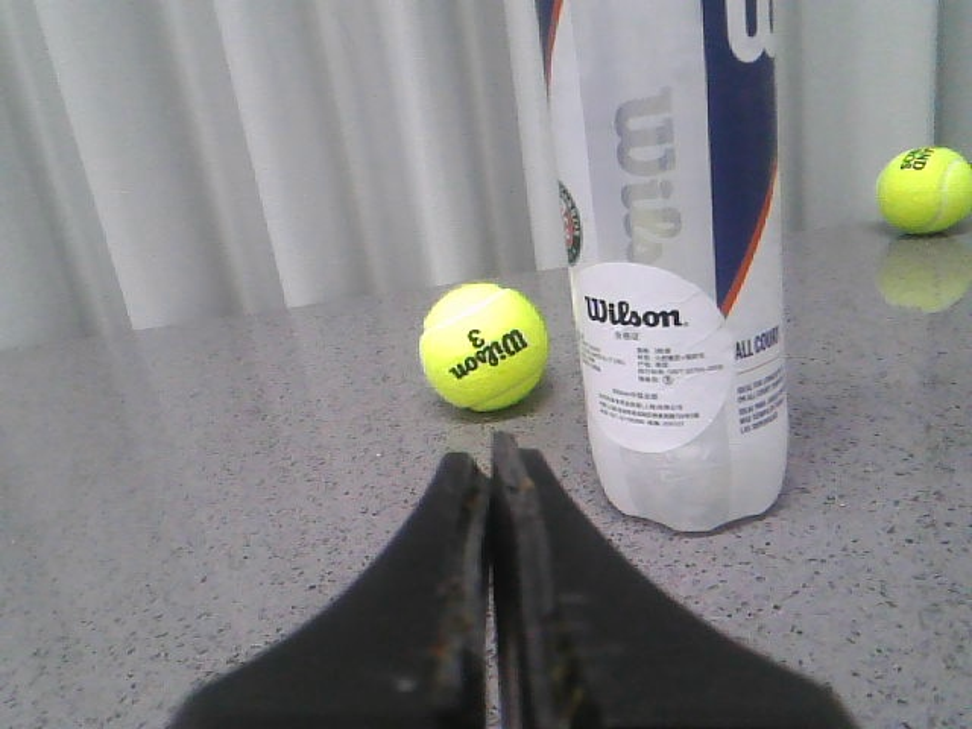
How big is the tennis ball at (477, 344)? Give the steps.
Actual size ≈ 6.5 cm
Edges: (423, 332), (546, 361)
Size in pixels = sqrt((546 - 423)^2 + (361 - 332)^2) = 126 px
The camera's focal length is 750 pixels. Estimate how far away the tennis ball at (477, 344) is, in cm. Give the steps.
Depth = focal length * actual size / size in pixels = 750 * 6.5 / 126 = 38.7 cm
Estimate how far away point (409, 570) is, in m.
0.079
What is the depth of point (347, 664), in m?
0.061
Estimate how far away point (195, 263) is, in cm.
68.5
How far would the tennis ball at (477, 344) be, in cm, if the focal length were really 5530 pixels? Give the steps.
Depth = focal length * actual size / size in pixels = 5530 * 6.5 / 126 = 285.3 cm
